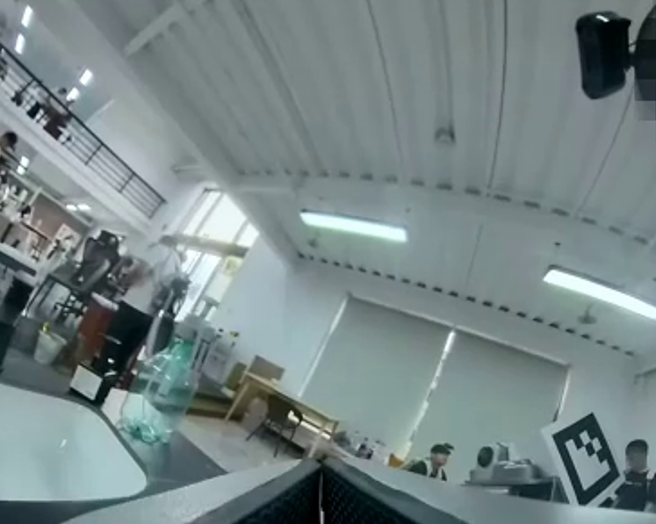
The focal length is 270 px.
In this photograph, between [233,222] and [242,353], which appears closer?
[242,353]

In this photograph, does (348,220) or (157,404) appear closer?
(157,404)

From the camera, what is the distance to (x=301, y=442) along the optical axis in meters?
3.041

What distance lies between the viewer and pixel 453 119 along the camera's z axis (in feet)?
5.754

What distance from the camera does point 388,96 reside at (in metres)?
1.836

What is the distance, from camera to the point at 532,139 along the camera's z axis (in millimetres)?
1563

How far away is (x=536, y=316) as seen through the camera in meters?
3.055

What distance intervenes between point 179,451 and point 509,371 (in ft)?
13.080

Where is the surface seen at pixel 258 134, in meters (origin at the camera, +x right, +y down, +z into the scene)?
(-0.684, -1.329, 2.713)

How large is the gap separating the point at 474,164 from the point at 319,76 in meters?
1.298

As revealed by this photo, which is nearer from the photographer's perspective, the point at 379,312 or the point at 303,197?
the point at 303,197

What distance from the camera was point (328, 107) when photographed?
213.1cm

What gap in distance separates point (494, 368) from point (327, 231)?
117.09 inches

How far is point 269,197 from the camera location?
12.074 ft

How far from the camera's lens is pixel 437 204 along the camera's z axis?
2283mm

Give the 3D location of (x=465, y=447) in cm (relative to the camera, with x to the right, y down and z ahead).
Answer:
(184.2, 229.6, 278.7)

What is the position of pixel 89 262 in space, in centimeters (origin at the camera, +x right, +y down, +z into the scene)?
(-260.7, -12.6, 242.3)

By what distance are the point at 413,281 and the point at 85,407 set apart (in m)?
3.975

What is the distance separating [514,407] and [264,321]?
157.85 inches

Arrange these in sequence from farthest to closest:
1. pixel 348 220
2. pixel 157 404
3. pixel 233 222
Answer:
pixel 233 222 → pixel 348 220 → pixel 157 404

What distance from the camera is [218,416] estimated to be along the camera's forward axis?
2966 mm

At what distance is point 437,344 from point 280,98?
3465 mm

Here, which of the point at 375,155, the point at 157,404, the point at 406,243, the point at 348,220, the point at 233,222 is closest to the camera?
the point at 157,404
